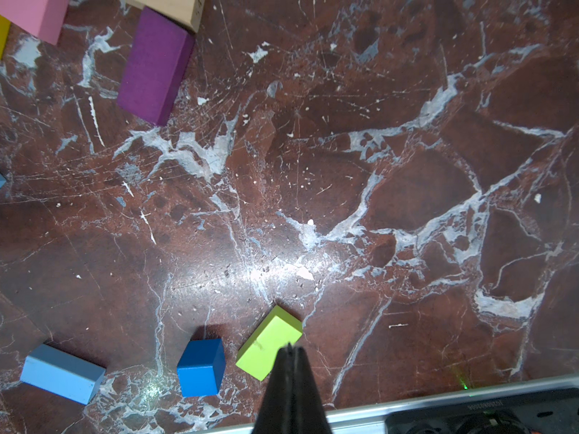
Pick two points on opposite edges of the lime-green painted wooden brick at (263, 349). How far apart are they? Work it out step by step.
Real span ≈ 6.3 cm
Endpoints: (246, 371), (291, 316)
Span in pixels = sqrt((291 - 246)^2 + (371 - 316)^2) = 71 px
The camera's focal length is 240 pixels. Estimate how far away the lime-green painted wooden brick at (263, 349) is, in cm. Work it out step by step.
Depth = focal length * real span / span in pixels = 240 * 6.3 / 71 = 21.3 cm
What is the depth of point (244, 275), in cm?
21.3
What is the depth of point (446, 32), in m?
0.17
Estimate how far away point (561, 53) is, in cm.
17.5
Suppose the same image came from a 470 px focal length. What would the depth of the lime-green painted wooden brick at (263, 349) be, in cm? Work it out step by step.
Depth = focal length * real span / span in pixels = 470 * 6.3 / 71 = 41.7 cm
